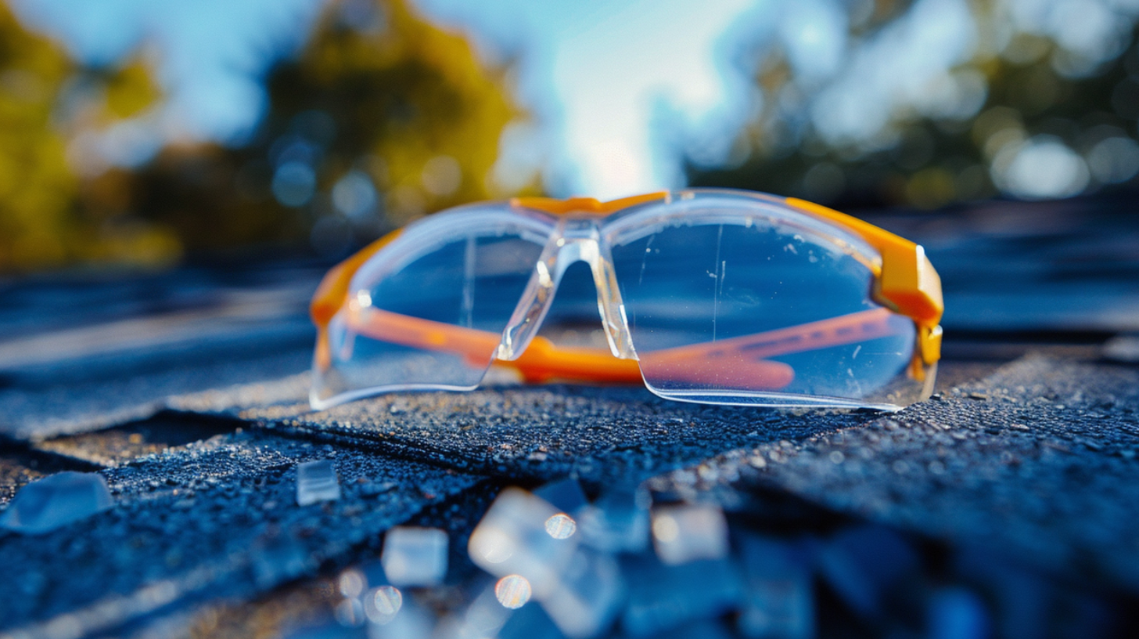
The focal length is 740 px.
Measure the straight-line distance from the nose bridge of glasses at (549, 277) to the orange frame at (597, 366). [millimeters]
The nose bridge of glasses at (549, 277) and the orange frame at (597, 366) sit about 26 mm from each other.
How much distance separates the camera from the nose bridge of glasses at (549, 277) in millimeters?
From the look of it, the nose bridge of glasses at (549, 277) is 185 mm from the camera.
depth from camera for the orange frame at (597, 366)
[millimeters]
Seen from the camera, the orange frame at (597, 366) lies at a depth of 178 mm.
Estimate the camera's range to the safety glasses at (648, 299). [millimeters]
The distance between the camera and the safety glasses at (648, 299) comes out to 173 mm.
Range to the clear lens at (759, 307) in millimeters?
Along the camera's viewing axis, the clear lens at (759, 307) is 164 mm out.
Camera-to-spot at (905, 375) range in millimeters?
From the viewpoint of this photo, the spot at (905, 375) is 148 mm away.
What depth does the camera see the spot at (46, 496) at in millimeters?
The distance between the camera and the spot at (46, 496) comes out to 106 mm.
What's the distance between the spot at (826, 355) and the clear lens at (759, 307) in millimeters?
Taking depth into account, the spot at (826, 355) and the clear lens at (759, 307) are 18 mm apart.
